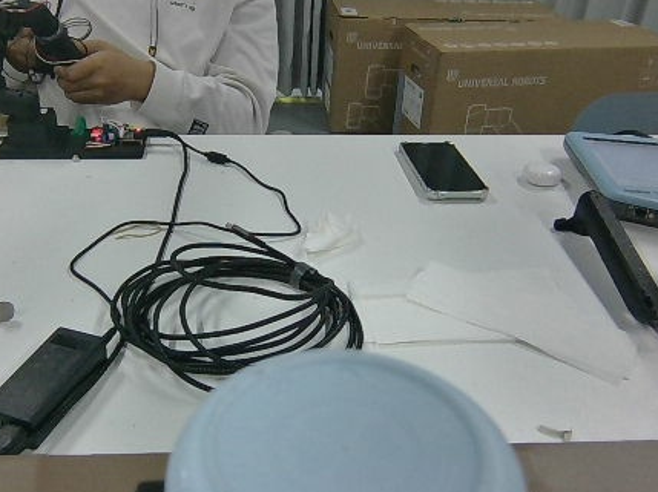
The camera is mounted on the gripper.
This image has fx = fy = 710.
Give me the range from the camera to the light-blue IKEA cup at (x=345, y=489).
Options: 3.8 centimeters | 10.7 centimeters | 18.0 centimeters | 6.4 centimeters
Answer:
10.7 centimeters
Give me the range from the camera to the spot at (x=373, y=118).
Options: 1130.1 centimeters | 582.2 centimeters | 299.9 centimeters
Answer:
299.9 centimeters
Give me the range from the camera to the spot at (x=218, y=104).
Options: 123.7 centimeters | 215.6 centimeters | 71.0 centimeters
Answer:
123.7 centimeters
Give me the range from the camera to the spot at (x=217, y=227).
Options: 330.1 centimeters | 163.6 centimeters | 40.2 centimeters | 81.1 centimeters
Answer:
81.1 centimeters
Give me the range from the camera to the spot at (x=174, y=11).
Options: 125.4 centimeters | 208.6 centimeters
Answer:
125.4 centimeters
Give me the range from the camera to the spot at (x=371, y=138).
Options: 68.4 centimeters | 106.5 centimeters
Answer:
106.5 centimeters
